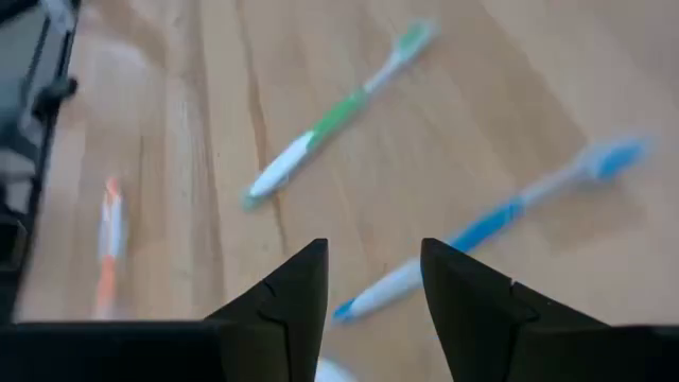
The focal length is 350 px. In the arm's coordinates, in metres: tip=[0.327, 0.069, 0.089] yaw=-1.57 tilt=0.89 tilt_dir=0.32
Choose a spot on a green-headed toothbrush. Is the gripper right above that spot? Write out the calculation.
Green-headed toothbrush: at (411, 42)
Going straight down, the gripper lands at: (421, 300)
Gap right in the image ~ 0.012 m, after correcting for the viewing angle (in raw pixels, the point is left of the landing spot)
Gap up in the image ~ 0.174 m
Image right, in the arm's axes = (cos(yaw), sin(yaw)) = (cos(-1.57), sin(-1.57)) = (0.001, -1.000)
Image up, in the arm's axes = (-sin(yaw), cos(yaw)) = (1.000, 0.001)
Move = gap right * image right + gap up * image up = 0.012 * (0.001, -1.000) + 0.174 * (1.000, 0.001) = (0.174, -0.012) m
New position = tip + move = (0.327, 0.069) + (0.174, -0.012) = (0.501, 0.057) m
Distance to move = sqrt(0.174**2 + (-0.012)**2) = 0.174 m
Lined up (within 0.02 m)? 0.174 >= 0.02, so no
